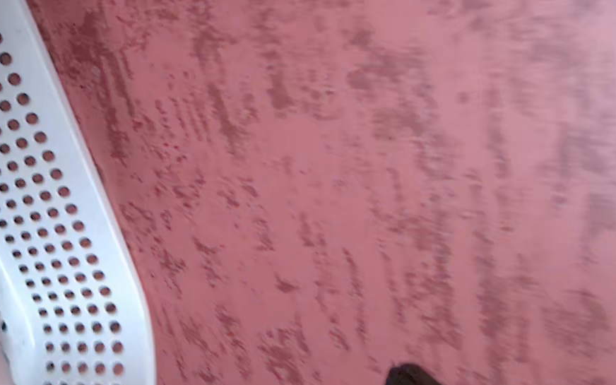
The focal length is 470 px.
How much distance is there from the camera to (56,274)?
0.936 ft

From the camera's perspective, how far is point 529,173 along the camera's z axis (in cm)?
25.7

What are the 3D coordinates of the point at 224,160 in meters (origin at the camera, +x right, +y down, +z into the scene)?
(-0.046, -0.016, 0.260)

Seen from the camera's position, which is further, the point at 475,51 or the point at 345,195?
the point at 345,195

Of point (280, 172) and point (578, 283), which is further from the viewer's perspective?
point (578, 283)

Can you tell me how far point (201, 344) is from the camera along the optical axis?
0.328 m

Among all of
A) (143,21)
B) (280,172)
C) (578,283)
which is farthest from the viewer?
(578,283)

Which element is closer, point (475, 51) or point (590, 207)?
point (475, 51)

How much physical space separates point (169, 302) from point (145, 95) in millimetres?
136

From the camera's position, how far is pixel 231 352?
32.9 cm

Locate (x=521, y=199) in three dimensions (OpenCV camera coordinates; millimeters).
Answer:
(92, 0, 263)

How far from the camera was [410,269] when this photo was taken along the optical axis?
0.942 ft

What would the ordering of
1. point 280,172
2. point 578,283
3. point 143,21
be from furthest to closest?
point 578,283 → point 280,172 → point 143,21

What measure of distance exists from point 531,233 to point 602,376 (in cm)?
8.7

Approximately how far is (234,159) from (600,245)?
169 millimetres

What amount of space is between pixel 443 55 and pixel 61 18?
0.188m

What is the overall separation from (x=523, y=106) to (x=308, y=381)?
0.197 m

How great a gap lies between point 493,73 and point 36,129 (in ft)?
0.751

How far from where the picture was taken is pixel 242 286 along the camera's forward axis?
302 millimetres

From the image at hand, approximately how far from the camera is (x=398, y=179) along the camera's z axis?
261 mm

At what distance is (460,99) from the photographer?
0.240 meters

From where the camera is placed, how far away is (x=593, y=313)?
0.957 ft

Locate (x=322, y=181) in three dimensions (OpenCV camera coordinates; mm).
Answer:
(5, -6, 264)
